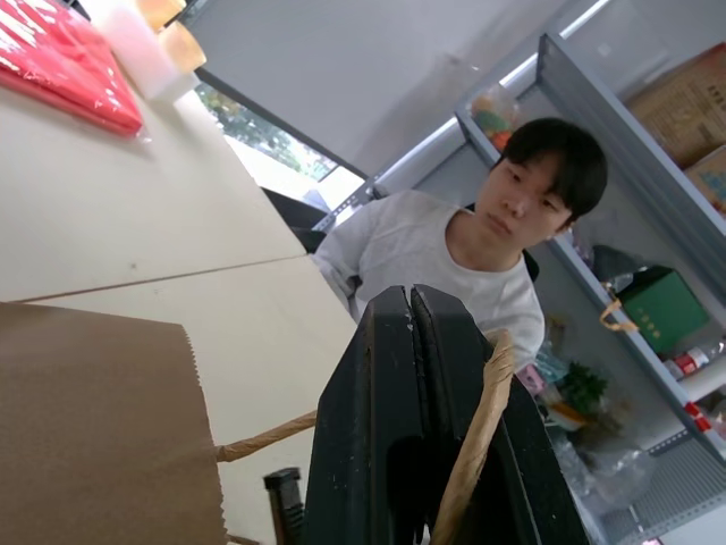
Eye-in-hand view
Estimate the distance between the camera and point <322, 250>. I need it in inches. Round it.
Approx. 40 inches.
Estimate the distance between the camera and the person @ <475, 254>. I need it in inches. Round it.
Approx. 34 inches.
Estimate the distance between the camera and the twisted paper handle @ <475, 436>. I need it in inches. Round it.
Approx. 2 inches.
Estimate the distance between the camera and point <192, 151>. I need it in inches. Round it.
Approx. 24 inches.
Estimate the distance between the camera and point <674, 181>. I need it in inches. Round it.
Approx. 52 inches.
Estimate the distance between the camera and point <374, 250>. I need it in inches. Round it.
Approx. 38 inches.
Guess how far point <210, 137> is from the lens. I need it in inches. Round it.
Approx. 27 inches.
